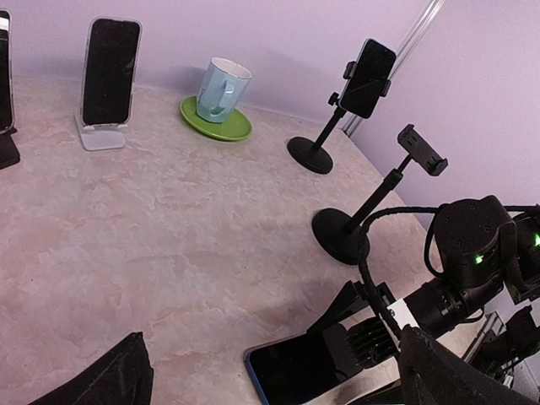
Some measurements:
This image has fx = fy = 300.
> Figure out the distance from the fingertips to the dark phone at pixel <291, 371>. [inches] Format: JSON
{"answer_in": 8.5}
